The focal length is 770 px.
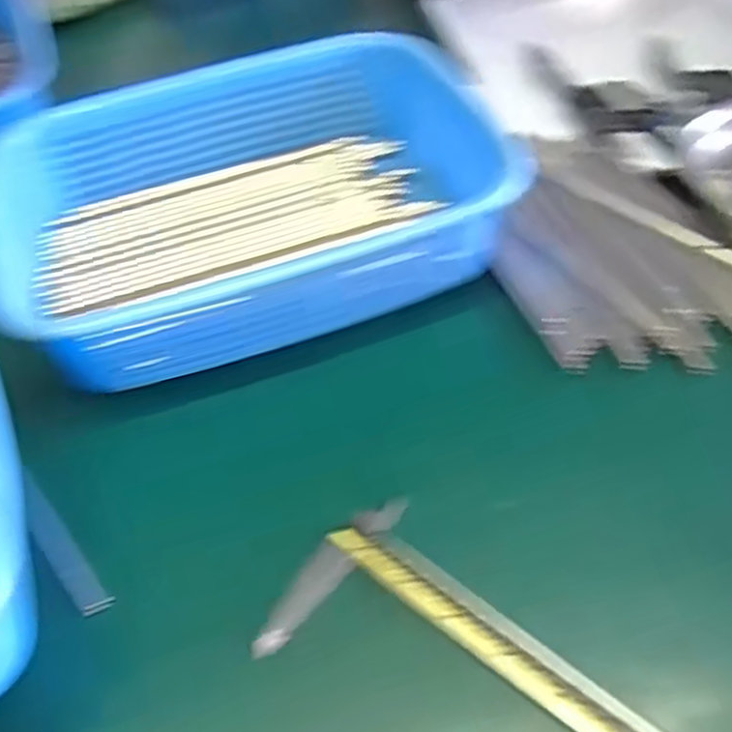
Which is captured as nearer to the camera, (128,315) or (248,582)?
(128,315)

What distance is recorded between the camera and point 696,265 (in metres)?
0.444

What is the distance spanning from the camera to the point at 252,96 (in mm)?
496

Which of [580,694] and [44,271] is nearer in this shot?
[580,694]

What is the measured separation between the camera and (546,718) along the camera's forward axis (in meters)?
0.299

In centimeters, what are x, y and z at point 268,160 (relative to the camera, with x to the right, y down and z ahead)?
(-6.7, -14.1, 53.0)

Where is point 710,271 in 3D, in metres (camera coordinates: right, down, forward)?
(0.194, -0.053, 0.440)

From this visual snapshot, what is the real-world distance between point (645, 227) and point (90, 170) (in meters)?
0.339

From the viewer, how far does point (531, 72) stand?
22.54 inches

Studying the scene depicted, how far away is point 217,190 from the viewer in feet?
1.683

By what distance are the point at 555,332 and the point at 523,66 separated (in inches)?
10.18

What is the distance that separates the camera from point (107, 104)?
468 mm

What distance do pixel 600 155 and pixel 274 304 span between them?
0.795ft

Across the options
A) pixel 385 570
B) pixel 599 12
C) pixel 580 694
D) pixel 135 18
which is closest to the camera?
pixel 580 694

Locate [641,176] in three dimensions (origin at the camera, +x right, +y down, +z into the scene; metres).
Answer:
(0.176, -0.121, 0.497)

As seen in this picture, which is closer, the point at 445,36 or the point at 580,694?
the point at 580,694

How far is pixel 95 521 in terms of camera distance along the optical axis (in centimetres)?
40.9

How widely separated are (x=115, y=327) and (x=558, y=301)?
9.56 inches

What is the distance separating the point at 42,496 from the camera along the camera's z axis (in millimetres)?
385

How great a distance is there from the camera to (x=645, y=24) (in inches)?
24.54

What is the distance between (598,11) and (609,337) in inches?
14.52

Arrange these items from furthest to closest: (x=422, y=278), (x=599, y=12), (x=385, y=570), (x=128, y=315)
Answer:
(x=599, y=12)
(x=422, y=278)
(x=128, y=315)
(x=385, y=570)

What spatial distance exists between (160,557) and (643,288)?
0.314 m
